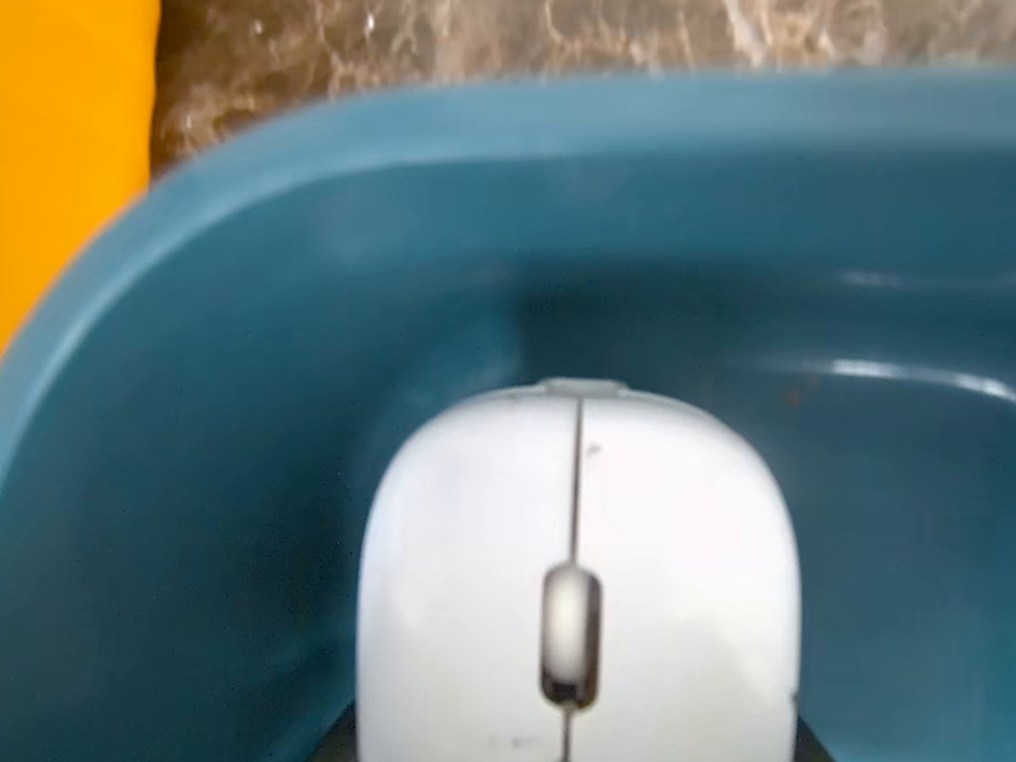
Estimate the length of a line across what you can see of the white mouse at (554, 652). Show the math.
Real size ≈ 5.2 cm
Endpoints: (358, 652), (798, 652)
Size in pixels = 798 − 358 = 440 px
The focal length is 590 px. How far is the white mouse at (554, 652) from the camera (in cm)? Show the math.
Depth = focal length × real size ÷ size in pixels = 590 × 5.2 ÷ 440 = 7.0 cm
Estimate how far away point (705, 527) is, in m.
0.068
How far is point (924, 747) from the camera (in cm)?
9.9
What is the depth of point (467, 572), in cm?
6.8
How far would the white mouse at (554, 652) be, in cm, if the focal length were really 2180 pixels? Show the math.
Depth = focal length × real size ÷ size in pixels = 2180 × 5.2 ÷ 440 = 25.8 cm
